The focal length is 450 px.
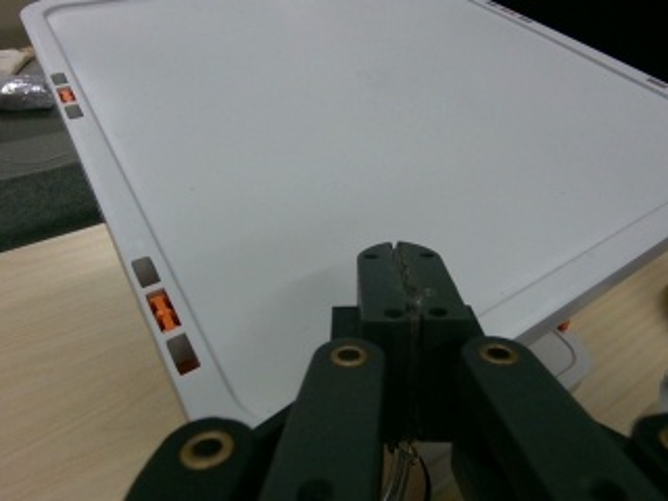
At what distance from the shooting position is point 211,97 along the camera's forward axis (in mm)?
181

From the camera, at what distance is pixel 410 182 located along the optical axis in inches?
5.74

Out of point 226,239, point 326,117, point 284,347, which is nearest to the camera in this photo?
point 284,347

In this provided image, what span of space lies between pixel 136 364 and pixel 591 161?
0.885 feet

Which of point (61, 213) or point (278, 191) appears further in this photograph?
point (61, 213)

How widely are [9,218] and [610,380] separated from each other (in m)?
1.437

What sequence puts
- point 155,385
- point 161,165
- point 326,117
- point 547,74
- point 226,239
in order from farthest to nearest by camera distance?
point 155,385 > point 547,74 > point 326,117 > point 161,165 > point 226,239

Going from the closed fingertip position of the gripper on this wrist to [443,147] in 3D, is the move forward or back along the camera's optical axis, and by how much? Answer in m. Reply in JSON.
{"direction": "forward", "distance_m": 0.053}

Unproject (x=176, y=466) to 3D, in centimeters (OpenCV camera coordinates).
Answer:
(-1.8, 2.5, 5.3)

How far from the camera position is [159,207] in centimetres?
13.6

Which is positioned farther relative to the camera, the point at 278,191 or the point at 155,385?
the point at 155,385

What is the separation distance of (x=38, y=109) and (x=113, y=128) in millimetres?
1802

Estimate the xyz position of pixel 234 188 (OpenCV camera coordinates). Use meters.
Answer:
(-0.030, -0.019, 0.142)

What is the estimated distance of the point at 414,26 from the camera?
0.239m

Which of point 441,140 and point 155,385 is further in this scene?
point 155,385

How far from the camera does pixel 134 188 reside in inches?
5.52

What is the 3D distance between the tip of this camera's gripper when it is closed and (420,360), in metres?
0.037

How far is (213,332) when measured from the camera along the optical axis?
0.098 metres

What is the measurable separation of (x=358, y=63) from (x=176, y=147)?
0.316 ft

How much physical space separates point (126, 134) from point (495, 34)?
0.191 m

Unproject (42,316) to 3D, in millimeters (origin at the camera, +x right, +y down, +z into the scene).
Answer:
(-190, 43, 305)

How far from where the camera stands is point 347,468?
48mm

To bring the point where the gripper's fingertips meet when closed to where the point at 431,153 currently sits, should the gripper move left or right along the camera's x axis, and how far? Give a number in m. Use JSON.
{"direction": "right", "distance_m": 0.019}

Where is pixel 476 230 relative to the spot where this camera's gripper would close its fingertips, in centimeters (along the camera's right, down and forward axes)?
(2.4, -1.3, 1.1)

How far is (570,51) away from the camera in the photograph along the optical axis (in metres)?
0.225

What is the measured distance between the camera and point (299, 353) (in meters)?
0.090

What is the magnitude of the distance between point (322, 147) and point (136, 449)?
0.650 feet
